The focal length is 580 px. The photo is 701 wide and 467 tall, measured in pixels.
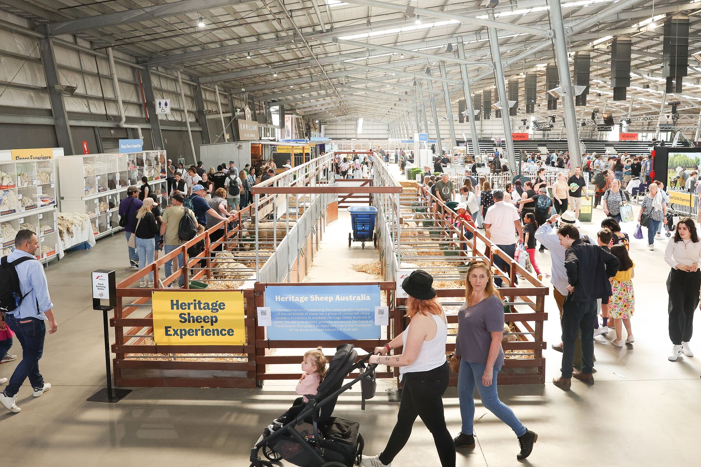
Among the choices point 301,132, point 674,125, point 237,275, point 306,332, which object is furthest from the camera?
point 301,132

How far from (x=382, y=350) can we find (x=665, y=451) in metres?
2.49

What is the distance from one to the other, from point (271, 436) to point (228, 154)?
79.3 ft

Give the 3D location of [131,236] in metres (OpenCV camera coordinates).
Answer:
(-4.24, 0.06, 11.40)

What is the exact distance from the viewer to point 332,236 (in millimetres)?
16865

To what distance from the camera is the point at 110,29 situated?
19030 mm

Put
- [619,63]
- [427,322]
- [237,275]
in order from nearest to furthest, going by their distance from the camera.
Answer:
[427,322]
[237,275]
[619,63]

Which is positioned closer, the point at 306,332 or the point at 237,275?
the point at 306,332

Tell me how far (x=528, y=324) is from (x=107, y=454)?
479 cm

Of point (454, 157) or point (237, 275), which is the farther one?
point (454, 157)

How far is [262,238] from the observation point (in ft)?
36.8

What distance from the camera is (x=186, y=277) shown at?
7655 millimetres

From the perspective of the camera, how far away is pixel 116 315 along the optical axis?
604 cm

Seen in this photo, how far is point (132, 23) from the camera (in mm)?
19060

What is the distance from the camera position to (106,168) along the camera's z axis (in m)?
16.3

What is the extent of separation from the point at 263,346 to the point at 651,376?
4.05 meters

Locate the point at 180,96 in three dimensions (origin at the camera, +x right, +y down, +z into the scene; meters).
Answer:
(-8.61, -6.94, 29.78)

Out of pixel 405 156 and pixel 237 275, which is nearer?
pixel 237 275

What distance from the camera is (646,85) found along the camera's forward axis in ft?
146

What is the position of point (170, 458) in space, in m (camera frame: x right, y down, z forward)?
(-1.40, 1.75, 4.56)

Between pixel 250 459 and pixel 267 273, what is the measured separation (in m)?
3.67

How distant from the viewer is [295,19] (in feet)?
67.9

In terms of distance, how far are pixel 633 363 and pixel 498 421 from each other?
2.21 m
